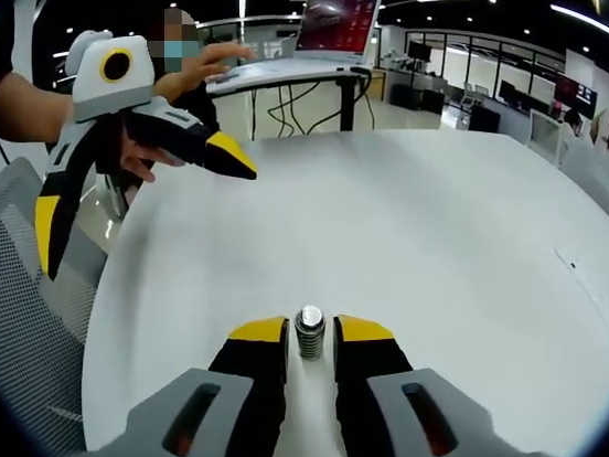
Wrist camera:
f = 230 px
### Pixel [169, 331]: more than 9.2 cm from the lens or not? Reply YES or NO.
YES.

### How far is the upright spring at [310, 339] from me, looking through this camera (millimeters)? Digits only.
116

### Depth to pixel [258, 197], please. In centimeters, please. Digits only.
28.9

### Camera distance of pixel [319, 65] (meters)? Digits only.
0.311

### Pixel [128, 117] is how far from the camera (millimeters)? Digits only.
141

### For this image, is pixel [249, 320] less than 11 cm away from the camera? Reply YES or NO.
NO.

